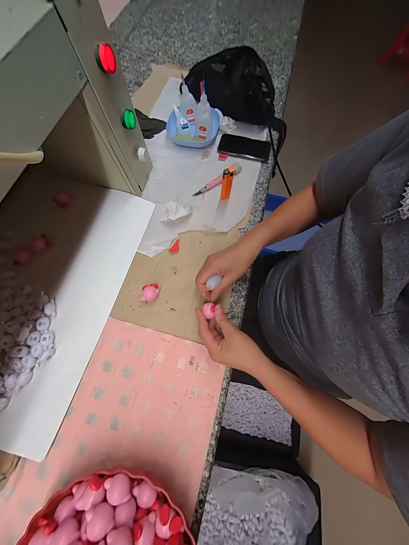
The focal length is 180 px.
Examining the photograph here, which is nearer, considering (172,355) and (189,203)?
(172,355)

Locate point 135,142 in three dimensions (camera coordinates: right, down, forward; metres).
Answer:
(-0.147, -0.278, 0.386)

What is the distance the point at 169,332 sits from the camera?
35.5 centimetres

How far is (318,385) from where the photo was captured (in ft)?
1.192

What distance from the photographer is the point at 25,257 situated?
0.377 metres

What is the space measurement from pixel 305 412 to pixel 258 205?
41.1 centimetres

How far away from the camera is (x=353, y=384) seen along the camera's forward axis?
217mm

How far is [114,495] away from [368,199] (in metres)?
0.492

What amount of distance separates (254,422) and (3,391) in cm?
96.8

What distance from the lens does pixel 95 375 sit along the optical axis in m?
0.334

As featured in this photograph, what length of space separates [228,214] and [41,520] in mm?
582

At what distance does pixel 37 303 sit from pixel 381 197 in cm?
55.5

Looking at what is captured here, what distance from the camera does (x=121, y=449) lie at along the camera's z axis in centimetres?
30.2

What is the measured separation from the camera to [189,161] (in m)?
0.478

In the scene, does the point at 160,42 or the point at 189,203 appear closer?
the point at 189,203

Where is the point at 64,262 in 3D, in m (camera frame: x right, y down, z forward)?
(-0.299, -0.022, 0.384)

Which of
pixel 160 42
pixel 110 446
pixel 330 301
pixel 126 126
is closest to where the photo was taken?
pixel 330 301

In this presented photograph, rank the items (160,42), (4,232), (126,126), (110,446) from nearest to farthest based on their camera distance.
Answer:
(110,446), (126,126), (4,232), (160,42)

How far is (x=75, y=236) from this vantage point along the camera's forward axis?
405mm

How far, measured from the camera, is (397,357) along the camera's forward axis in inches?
6.88

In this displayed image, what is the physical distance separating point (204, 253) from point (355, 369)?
0.306 metres

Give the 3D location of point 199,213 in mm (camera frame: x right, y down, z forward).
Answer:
(-13, -142, 431)
